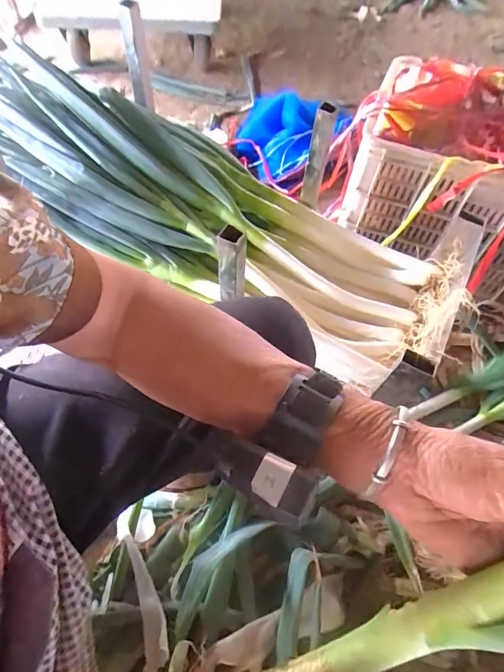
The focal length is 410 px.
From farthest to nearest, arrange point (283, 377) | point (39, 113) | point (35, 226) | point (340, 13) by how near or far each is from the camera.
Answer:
point (340, 13), point (39, 113), point (283, 377), point (35, 226)

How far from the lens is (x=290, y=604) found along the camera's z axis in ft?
1.723

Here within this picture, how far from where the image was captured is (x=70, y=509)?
356mm

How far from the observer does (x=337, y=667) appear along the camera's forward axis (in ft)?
0.808

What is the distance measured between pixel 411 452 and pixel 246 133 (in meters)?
1.069

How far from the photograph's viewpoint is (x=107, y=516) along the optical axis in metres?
0.360

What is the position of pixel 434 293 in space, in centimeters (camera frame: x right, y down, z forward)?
(27.9, -6.4, 63.0)

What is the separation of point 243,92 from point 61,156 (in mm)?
810

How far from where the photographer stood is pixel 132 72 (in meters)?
0.667

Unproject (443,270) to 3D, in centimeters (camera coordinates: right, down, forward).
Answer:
(29.6, -10.1, 64.0)

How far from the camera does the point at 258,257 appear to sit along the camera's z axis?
66.0 centimetres

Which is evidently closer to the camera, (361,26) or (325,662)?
(325,662)

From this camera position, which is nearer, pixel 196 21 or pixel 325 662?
pixel 325 662

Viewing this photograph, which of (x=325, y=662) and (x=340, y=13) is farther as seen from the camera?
(x=340, y=13)

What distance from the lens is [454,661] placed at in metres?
0.604

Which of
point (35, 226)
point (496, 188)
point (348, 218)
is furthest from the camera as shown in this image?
point (348, 218)

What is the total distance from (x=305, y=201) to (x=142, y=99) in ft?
1.074

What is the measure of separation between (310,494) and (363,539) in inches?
17.99

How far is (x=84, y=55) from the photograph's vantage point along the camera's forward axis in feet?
3.918

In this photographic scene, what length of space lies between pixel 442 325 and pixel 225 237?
0.347 metres

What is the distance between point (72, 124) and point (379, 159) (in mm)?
525

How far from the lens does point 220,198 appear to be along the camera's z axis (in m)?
0.612

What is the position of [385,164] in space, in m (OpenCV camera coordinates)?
(0.246, -0.316, 0.767)
